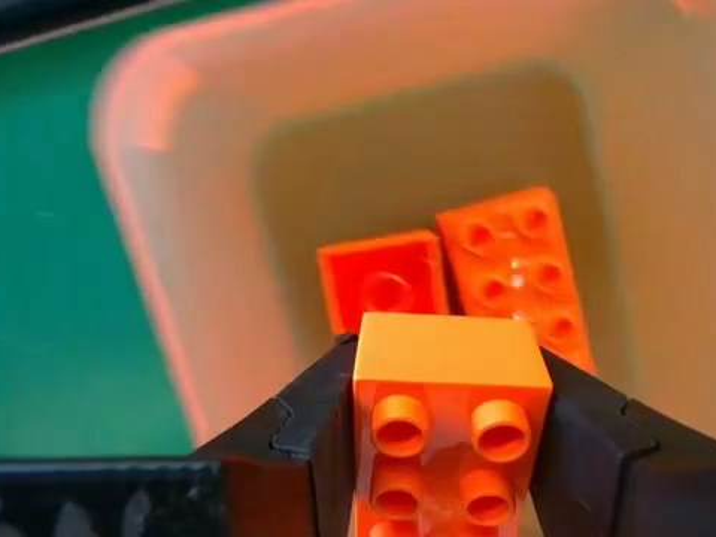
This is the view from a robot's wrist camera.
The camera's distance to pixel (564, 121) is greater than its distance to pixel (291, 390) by 75 millimeters.
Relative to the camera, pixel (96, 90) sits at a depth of 166 millimeters.
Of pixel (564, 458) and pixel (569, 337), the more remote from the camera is pixel (569, 337).
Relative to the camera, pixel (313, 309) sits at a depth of 168 millimeters.
